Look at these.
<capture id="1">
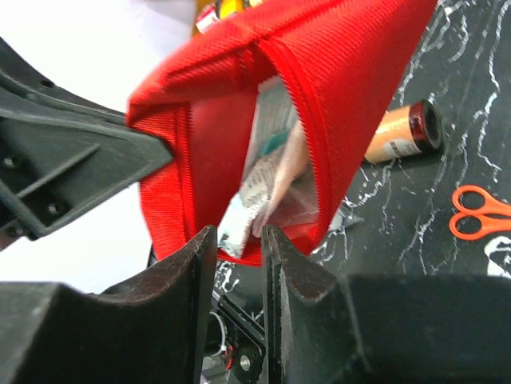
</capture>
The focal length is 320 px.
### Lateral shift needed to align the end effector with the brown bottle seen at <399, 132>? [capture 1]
Right 0.135 meters

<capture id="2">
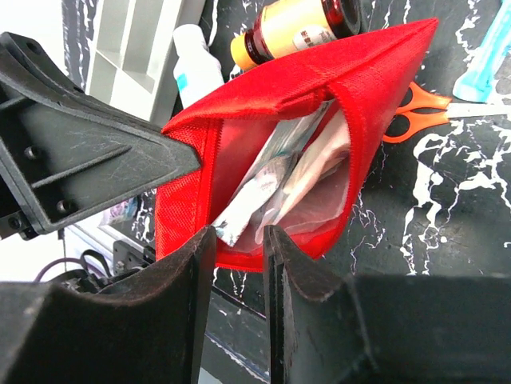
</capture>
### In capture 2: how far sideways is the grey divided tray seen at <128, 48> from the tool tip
Left 0.133 meters

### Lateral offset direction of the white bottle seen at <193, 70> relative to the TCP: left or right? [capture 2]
Left

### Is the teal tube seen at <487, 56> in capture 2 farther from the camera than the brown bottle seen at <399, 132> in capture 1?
No

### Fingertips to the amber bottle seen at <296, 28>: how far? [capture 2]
0.153 meters

